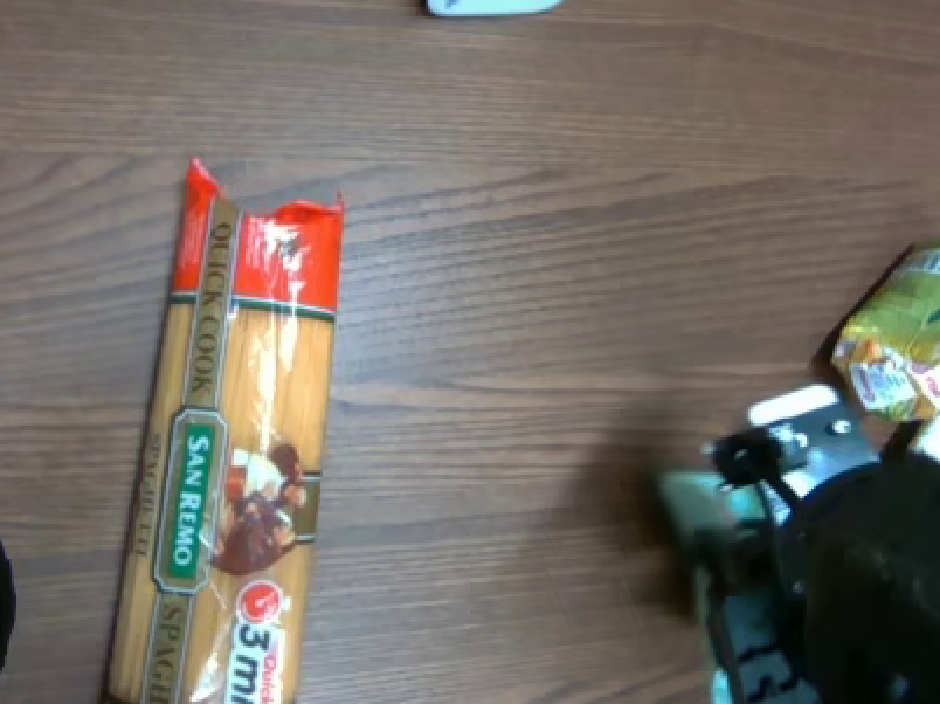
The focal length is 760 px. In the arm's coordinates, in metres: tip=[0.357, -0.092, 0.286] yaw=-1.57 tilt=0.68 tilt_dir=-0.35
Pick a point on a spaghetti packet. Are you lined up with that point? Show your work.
Spaghetti packet: at (232, 518)
Spot straight below the gripper: (239, 482)
Offset right in the picture ≈ -0.002 m
Offset up in the picture ≈ -0.015 m
Picture right, in the arm's axes = (cos(yaw), sin(yaw)) = (cos(-1.57), sin(-1.57)) = (0.001, -1.000)
Picture up, in the arm's axes = (-sin(yaw), cos(yaw)) = (1.000, 0.001)
Move = offset right · picture right + offset up · picture up = -0.002 · (0.001, -1.000) + (-0.015) · (1.000, 0.001) = (-0.015, 0.002) m
Goal = tip + move = (0.357, -0.092) + (-0.015, 0.002) = (0.342, -0.090) m
Distance to move = √((-0.015)² + 0.002²) = 0.015 m
Lined up (within 0.02 m)? 0.015 < 0.02, so yes
